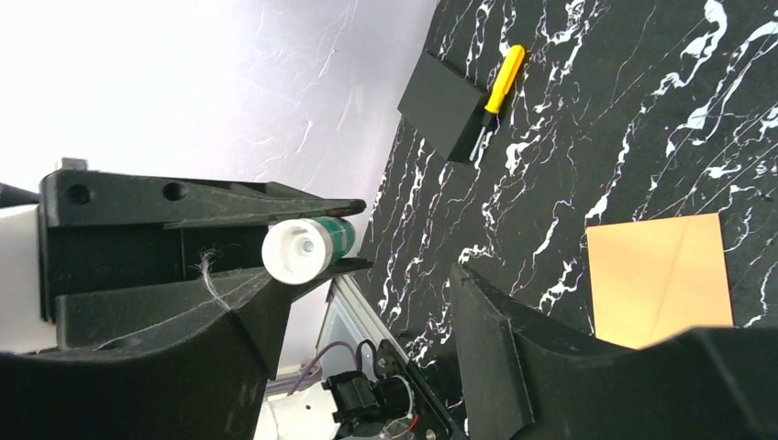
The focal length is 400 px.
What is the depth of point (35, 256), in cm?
15.5
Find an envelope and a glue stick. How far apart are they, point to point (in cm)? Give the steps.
Envelope: at (660, 291), depth ≈ 34.7 cm
Glue stick: at (306, 243), depth ≈ 12.8 cm
Difference in the image plane ≈ 27.0 cm
Depth difference = 34.7 - 12.8 = 21.9 cm
Straight-line distance = √(difference in the image plane² + depth difference²) = √(27.0² + 21.9²) = 34.8 cm
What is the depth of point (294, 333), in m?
0.881
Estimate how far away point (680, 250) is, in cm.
33.6
